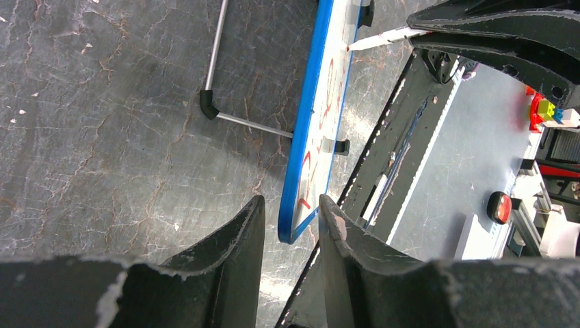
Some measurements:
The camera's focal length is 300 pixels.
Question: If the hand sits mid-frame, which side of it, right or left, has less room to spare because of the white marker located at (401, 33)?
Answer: right

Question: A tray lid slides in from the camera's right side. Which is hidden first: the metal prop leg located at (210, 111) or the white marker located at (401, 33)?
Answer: the white marker

